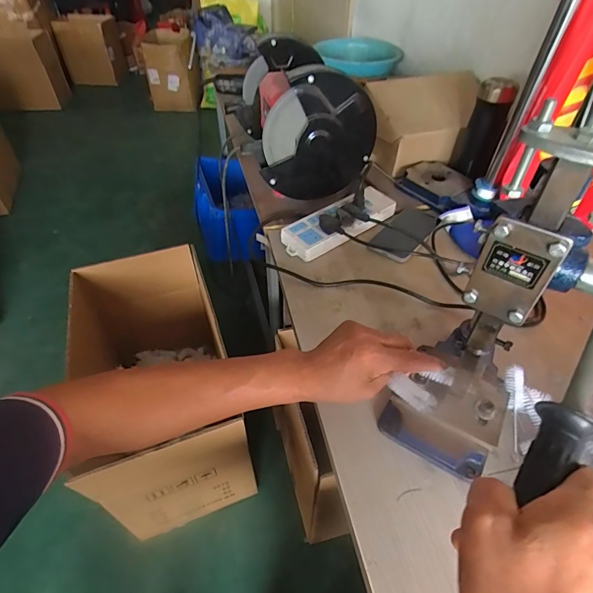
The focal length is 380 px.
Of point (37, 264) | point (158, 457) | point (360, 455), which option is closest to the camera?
point (360, 455)

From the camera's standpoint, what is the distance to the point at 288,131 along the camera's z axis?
67.4 cm

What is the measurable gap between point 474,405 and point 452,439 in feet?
0.15

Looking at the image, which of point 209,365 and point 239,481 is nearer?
point 209,365

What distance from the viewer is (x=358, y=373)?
0.39m

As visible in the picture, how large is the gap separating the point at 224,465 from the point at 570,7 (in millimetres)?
987

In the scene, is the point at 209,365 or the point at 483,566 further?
the point at 209,365

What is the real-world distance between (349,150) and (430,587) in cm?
66.8

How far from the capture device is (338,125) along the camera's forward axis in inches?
27.28

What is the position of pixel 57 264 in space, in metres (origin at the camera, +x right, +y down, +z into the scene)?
(-1.057, -0.140, 1.701)

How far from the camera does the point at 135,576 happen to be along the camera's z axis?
906 mm

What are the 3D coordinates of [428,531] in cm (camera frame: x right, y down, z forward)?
(13.0, 23.1, 37.8)

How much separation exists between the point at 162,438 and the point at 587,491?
13.32 inches

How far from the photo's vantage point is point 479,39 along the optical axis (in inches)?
40.25

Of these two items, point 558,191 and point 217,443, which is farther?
point 217,443

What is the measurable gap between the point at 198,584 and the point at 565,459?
3.188ft

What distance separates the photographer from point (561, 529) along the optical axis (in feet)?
0.64

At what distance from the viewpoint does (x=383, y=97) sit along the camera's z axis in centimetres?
88.1

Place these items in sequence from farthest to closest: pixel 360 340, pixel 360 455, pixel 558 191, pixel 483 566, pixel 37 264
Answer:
pixel 37 264 > pixel 360 455 > pixel 360 340 > pixel 558 191 > pixel 483 566

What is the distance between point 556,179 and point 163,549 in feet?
3.66

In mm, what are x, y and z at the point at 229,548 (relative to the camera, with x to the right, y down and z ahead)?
(-171, 637, 974)

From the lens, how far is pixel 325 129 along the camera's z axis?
0.69 metres

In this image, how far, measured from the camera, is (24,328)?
149.8 centimetres
